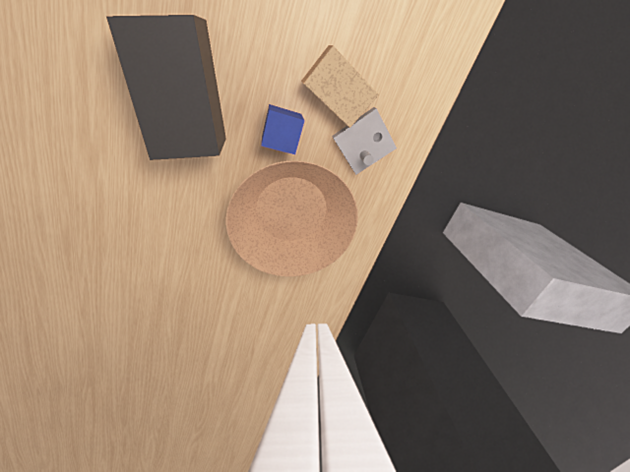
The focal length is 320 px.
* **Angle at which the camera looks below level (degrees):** 58°
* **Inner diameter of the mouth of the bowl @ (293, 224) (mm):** 174 mm
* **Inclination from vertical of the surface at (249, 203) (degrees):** 42°
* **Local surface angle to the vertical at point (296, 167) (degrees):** 40°
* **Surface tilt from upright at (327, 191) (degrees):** 43°
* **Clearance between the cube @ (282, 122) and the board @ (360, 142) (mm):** 47 mm
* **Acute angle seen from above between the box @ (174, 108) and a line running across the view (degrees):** 89°
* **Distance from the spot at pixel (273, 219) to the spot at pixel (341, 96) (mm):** 193 mm
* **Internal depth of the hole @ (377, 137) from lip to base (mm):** 10 mm
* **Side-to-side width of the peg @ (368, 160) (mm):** 13 mm
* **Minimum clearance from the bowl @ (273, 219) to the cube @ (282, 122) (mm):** 8 mm
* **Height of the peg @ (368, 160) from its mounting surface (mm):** 21 mm
